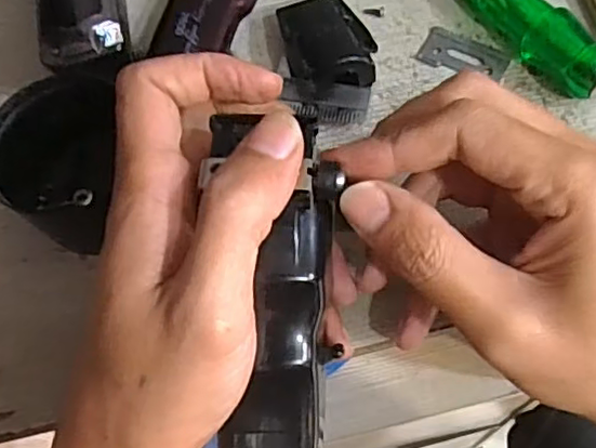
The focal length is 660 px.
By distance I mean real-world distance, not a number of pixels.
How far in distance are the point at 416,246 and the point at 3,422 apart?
7.07 inches

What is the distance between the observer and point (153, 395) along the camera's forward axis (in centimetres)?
19.7

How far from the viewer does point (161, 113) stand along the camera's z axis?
22.3 centimetres

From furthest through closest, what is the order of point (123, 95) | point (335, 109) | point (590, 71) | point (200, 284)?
point (335, 109)
point (590, 71)
point (123, 95)
point (200, 284)

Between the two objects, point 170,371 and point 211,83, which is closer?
point 170,371

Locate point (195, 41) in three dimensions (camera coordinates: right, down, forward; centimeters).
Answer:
(-4.6, -8.3, 31.0)

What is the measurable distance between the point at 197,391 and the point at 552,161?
12.4cm

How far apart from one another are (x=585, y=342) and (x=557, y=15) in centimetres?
16.1

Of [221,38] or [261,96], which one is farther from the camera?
[221,38]

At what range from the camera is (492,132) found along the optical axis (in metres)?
0.194

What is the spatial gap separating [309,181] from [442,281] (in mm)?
53

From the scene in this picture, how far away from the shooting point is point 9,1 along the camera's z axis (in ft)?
1.179

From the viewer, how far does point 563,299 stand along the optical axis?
7.59 inches

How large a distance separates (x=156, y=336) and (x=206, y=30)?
0.169 m

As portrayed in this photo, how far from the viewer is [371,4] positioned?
0.327 metres

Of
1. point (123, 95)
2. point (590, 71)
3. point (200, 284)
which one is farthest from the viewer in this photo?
point (590, 71)

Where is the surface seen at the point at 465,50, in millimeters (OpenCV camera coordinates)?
(80, -83, 308)

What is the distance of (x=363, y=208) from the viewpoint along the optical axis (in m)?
0.214

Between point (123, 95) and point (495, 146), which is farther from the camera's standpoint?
point (123, 95)

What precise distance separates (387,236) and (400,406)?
34.3 centimetres

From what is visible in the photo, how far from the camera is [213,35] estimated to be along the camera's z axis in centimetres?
31.5

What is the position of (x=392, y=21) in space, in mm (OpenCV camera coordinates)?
(47, -99, 321)

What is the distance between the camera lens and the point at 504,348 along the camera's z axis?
201 mm
